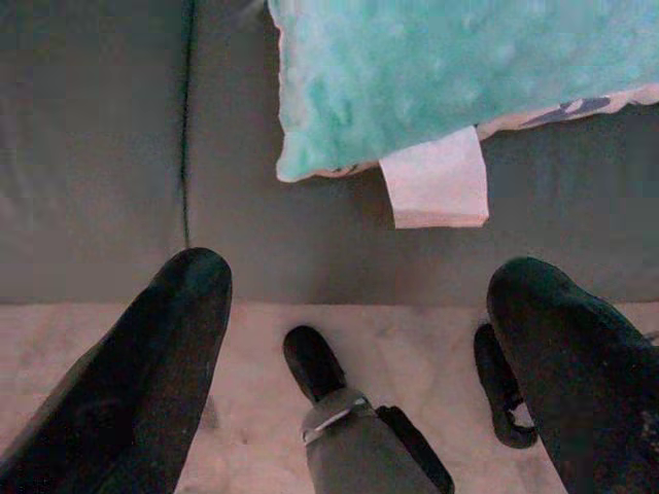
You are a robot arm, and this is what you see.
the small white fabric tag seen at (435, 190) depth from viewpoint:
18 cm
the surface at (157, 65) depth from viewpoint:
20 cm
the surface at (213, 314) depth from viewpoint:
9 cm
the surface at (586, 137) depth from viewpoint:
22 cm
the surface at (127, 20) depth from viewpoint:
20 cm
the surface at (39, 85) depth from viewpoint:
19 cm
